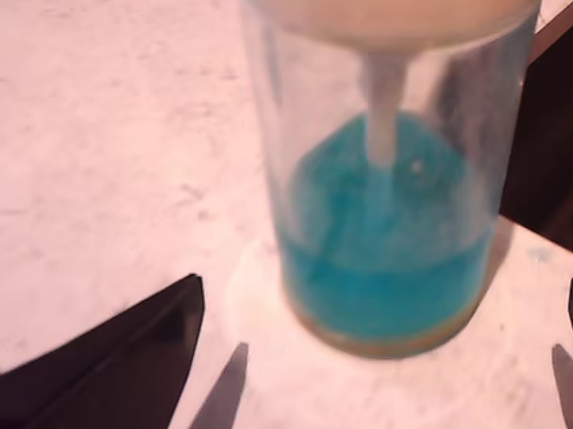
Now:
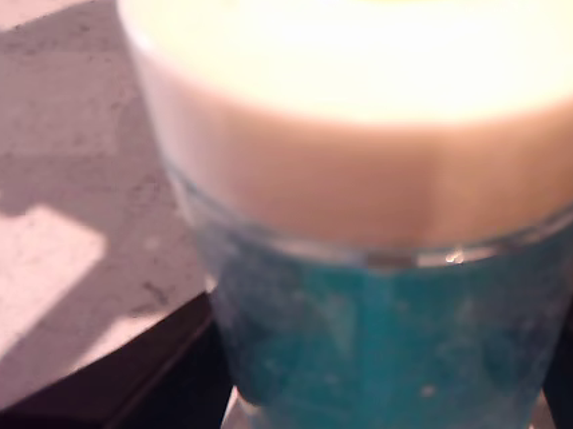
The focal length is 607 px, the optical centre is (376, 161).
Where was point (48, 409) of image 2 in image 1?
on the gripper
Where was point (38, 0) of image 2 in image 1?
out of view
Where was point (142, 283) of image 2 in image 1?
[180, 186]
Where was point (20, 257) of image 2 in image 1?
[77, 168]
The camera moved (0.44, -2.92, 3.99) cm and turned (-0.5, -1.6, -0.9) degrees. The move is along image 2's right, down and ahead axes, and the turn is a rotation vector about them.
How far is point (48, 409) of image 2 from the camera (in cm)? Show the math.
Match in image 1: it moves with the camera, so can't triangulate
Estimated depth ≈ 7.7 cm
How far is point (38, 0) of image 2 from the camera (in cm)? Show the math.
Match in image 1: out of view, so can't triangulate
Estimated depth ≈ 29.0 cm
